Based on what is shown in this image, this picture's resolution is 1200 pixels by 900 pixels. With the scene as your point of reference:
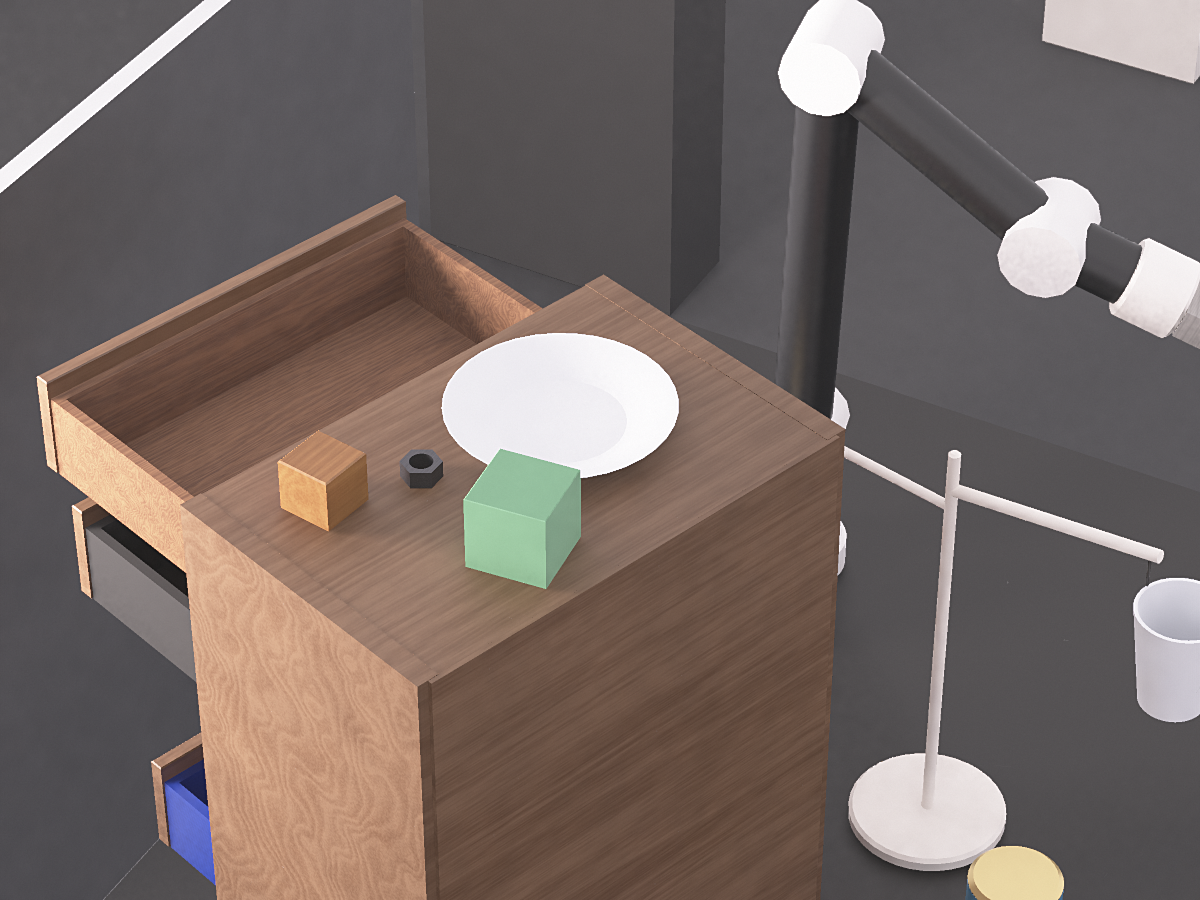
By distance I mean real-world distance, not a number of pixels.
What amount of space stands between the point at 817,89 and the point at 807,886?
0.63m

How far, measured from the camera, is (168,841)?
280.7cm

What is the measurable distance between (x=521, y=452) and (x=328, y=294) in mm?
321

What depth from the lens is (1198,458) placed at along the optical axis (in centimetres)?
457.0

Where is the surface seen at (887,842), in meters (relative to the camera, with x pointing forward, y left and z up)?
(2.969, -0.234, -0.320)

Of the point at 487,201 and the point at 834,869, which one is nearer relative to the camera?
the point at 834,869

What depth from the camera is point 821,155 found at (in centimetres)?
295.8

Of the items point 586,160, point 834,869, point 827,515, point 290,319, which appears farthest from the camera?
point 586,160

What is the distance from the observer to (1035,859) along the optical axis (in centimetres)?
282.0

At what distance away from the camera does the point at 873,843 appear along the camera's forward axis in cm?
297.1

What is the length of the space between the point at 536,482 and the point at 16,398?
32.48 inches

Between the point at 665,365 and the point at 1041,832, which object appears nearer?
the point at 665,365

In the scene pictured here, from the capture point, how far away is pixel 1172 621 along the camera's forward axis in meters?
2.74

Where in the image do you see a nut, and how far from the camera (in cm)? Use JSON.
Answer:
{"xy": [421, 468], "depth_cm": 250.8}

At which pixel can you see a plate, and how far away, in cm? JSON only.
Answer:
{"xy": [561, 402], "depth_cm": 256.0}

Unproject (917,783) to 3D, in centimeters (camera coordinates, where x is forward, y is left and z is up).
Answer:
(302.3, -26.3, -27.7)

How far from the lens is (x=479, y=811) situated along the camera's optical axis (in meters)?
2.44

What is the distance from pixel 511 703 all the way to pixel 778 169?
8.968 feet

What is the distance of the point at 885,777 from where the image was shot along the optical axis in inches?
119.24
